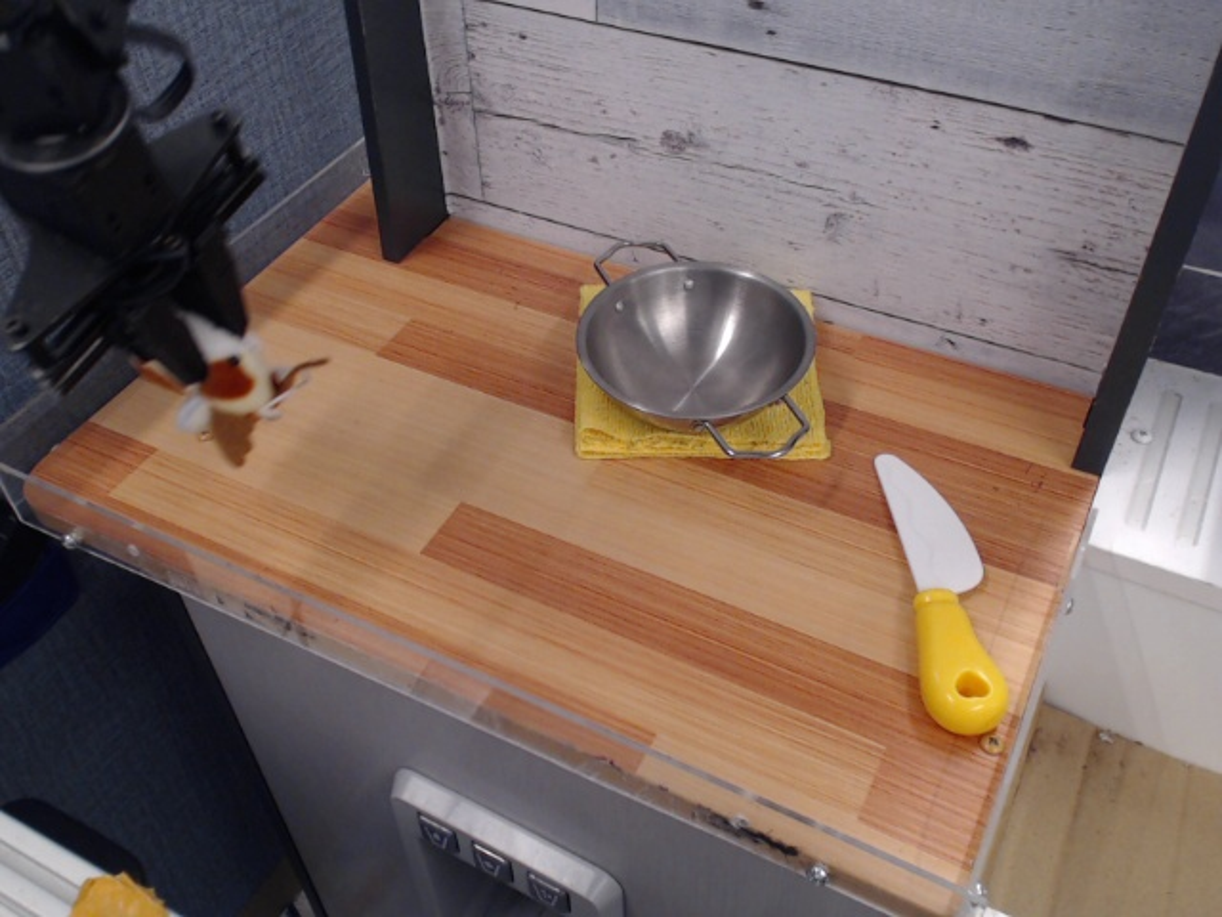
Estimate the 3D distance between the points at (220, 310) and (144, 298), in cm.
4.3
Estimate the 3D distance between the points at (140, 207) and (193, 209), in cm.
3.0
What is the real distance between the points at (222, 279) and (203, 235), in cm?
1.9
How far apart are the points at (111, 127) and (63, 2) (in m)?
0.040
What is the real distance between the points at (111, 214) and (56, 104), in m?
0.040
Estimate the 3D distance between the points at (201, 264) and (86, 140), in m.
0.070
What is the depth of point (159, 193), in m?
0.348
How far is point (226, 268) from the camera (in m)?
0.385
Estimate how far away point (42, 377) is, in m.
0.350
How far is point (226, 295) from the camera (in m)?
0.391
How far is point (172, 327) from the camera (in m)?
0.373
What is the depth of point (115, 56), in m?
0.305
